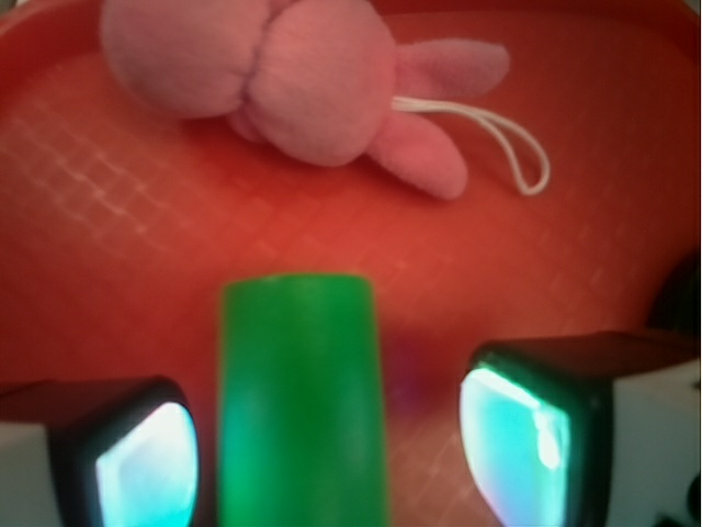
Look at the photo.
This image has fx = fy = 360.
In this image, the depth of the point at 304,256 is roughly 8.6 centimetres.
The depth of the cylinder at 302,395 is 5.7 centimetres.
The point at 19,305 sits 8.0 centimetres from the camera.
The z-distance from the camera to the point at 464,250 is 8.8 centimetres.
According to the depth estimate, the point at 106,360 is 7.8 centimetres from the camera.
